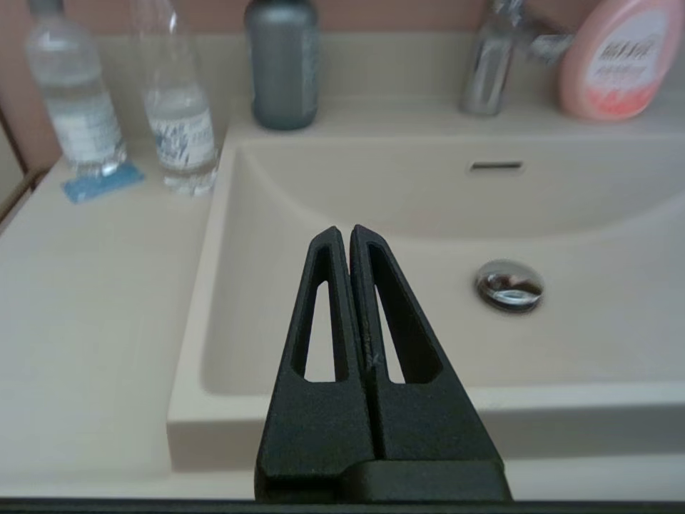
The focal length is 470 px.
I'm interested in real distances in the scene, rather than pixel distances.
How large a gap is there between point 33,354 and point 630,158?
2.022 feet

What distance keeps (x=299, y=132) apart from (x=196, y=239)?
16.6cm

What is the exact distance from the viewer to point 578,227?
56.4 centimetres

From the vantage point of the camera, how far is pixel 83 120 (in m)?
0.471

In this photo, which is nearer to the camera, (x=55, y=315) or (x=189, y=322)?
(x=189, y=322)

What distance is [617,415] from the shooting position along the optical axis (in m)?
0.260

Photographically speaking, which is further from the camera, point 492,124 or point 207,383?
point 492,124

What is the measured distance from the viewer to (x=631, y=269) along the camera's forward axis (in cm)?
52.3

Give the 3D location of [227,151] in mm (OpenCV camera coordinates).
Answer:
(-119, -108, 471)

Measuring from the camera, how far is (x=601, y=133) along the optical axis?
1.749 ft

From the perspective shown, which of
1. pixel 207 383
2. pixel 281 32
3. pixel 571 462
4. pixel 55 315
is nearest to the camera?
pixel 207 383

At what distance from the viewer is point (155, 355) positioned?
0.333 metres

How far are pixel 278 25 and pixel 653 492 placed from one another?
460 mm

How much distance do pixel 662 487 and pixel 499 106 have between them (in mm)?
407

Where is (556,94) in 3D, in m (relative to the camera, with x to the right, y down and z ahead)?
(0.264, -0.201, 0.598)

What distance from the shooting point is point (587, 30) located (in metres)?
0.511

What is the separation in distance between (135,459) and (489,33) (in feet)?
1.654

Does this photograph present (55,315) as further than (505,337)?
No

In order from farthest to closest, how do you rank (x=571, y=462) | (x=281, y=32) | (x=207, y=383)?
(x=281, y=32) > (x=571, y=462) > (x=207, y=383)

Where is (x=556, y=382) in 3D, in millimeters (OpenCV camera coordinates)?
(183, 108, 412)

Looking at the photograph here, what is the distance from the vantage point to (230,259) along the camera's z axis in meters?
0.347

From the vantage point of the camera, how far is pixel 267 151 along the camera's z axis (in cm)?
49.3

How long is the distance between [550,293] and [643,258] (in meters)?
0.123
